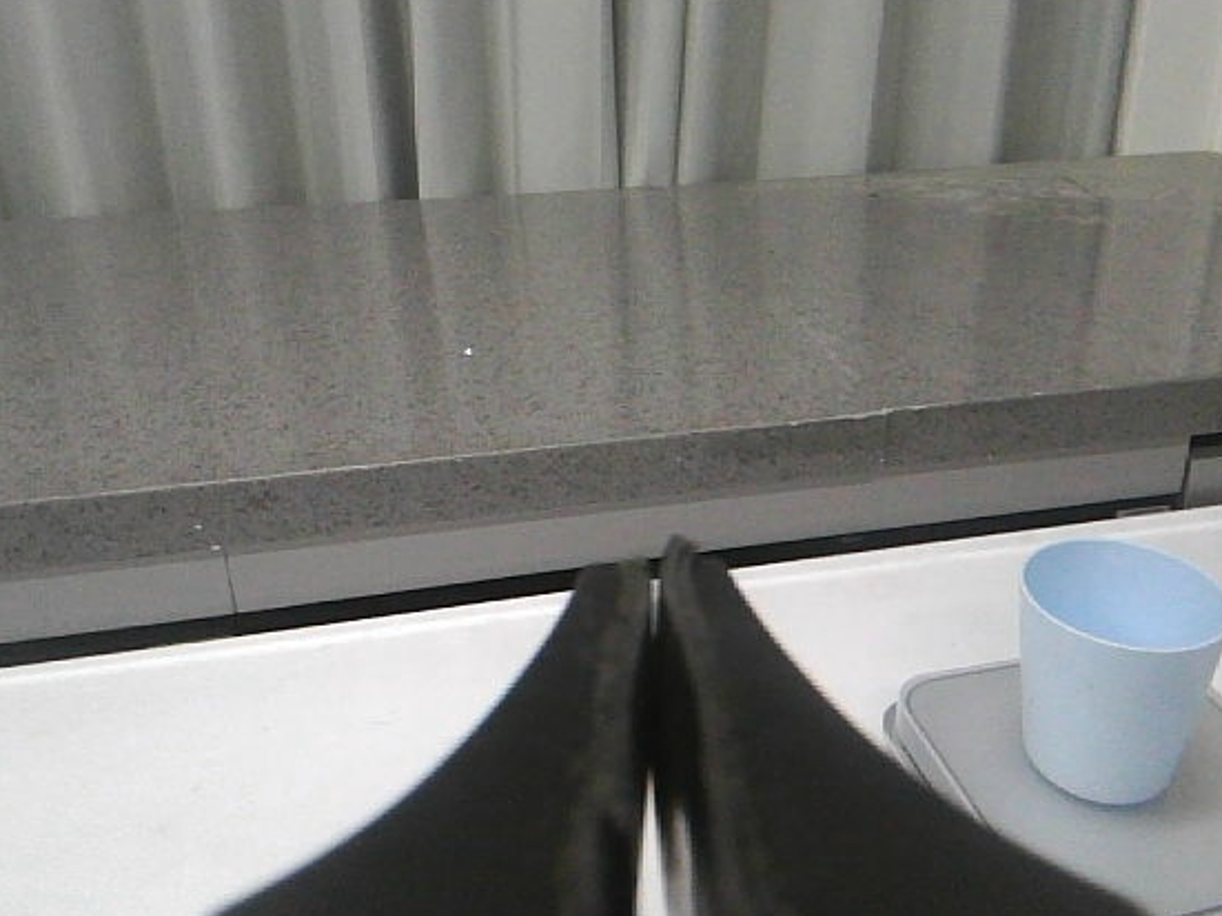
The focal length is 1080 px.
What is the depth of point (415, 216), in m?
1.085
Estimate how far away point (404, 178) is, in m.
1.167
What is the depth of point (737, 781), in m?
0.075
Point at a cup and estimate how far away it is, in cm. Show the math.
Pixel: (1121, 697)
Endpoints: (1062, 786), (1143, 549)
Apparent span = sqrt((1143 - 1062)**2 + (786 - 549)**2) = 250 px
Real span ~ 10.0 cm
Depth = focal length * real span / apparent span = 1080 * 10.0 / 250 = 43.2 cm
